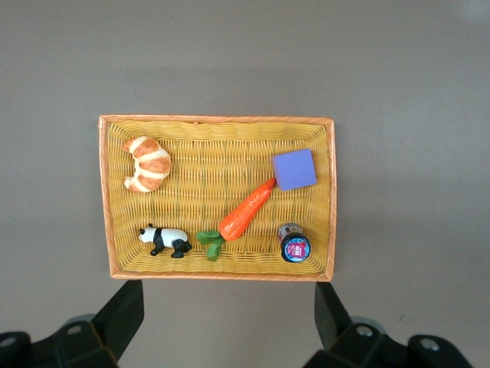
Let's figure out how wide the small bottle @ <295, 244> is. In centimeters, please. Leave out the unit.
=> 4.6
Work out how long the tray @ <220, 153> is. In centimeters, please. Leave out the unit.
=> 39.6
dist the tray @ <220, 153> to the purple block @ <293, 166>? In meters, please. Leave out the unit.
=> 0.145
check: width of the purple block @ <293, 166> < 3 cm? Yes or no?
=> No
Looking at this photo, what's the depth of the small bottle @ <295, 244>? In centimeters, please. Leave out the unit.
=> 48.5
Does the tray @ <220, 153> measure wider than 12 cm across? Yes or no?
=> Yes
